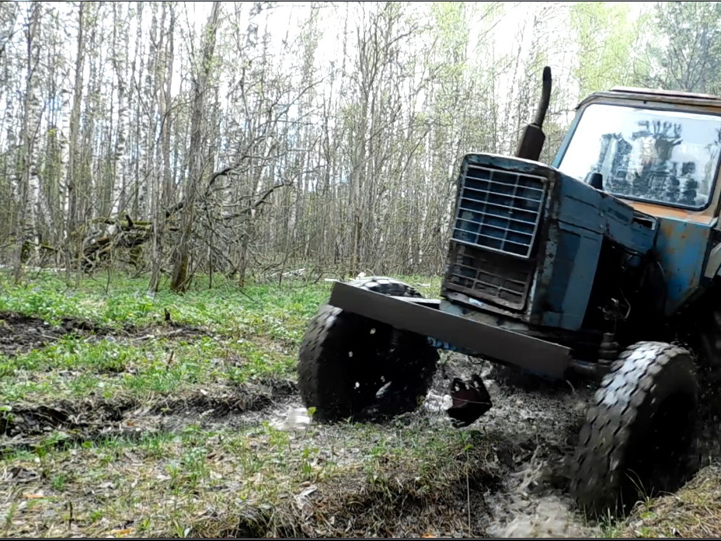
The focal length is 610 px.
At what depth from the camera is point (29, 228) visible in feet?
35.0

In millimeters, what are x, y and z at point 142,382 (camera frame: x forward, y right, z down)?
(5102, -1753, 908)

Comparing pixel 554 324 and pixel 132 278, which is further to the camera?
pixel 132 278

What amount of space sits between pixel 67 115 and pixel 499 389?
12366 millimetres

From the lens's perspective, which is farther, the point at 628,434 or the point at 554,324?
the point at 554,324

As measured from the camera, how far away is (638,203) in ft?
15.8

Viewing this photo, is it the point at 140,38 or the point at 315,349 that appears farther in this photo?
the point at 140,38

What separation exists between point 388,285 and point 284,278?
9.26m

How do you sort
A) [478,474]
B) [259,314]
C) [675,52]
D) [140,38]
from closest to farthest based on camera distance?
[478,474], [259,314], [675,52], [140,38]

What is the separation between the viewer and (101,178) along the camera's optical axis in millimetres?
20534

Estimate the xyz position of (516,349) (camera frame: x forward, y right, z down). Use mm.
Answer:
(3521, 908, 459)

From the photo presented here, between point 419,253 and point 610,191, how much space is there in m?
13.6

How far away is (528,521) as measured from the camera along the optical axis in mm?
3141

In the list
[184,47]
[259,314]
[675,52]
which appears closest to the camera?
[259,314]

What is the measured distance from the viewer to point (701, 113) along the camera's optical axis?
15.8ft

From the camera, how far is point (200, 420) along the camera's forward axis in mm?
4770

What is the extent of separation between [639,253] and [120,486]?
3.65 metres

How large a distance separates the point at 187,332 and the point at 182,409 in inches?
90.8

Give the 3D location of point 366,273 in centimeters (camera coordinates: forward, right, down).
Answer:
(1419, 15, 8)

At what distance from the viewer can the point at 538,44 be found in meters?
23.0

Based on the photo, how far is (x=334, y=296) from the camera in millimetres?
4356

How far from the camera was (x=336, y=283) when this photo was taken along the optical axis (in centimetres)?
426

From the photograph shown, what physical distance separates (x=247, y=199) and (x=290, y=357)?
5.78m
